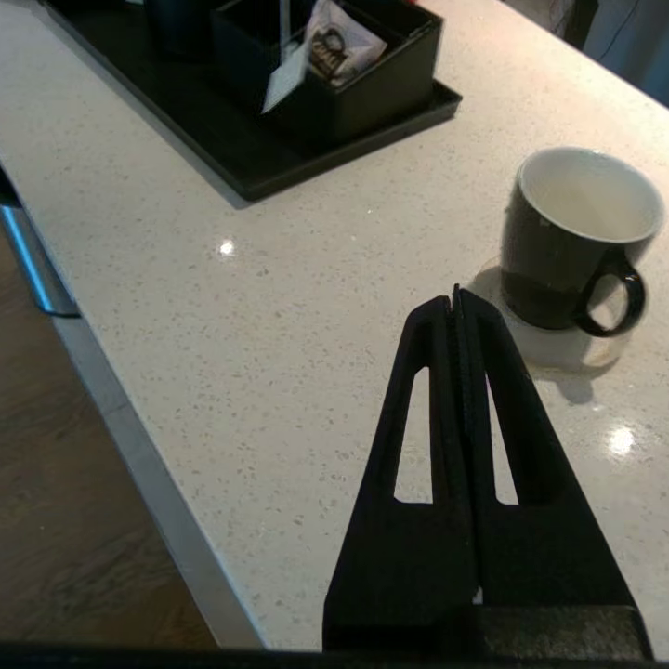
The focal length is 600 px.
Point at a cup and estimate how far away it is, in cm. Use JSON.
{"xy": [584, 215], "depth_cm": 40.9}
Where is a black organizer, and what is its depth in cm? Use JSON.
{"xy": [271, 150], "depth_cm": 49.8}
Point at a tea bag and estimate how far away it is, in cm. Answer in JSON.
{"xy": [346, 45], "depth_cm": 47.4}
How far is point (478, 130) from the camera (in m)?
0.57
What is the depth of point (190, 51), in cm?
56.2
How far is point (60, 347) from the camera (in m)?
1.33
